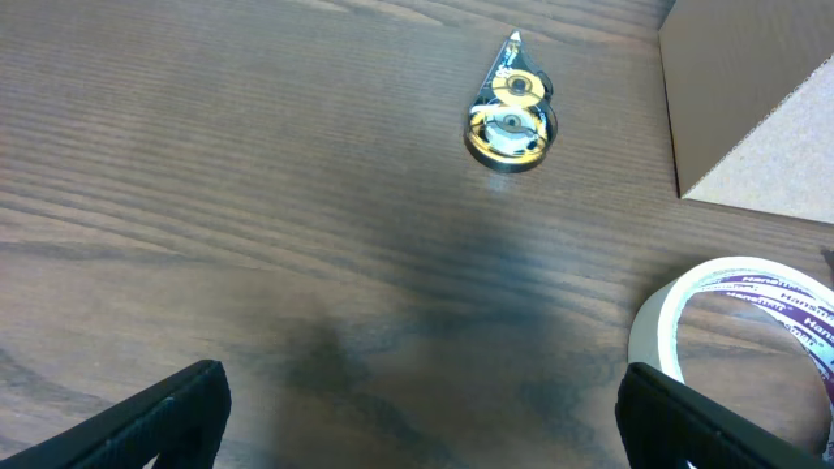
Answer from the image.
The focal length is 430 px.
Taken left-right from the claw, the white tape roll is located fifteen centimetres to the right.
Looking down the gripper's axis, the fingertips are behind the white tape roll by eight centimetres.
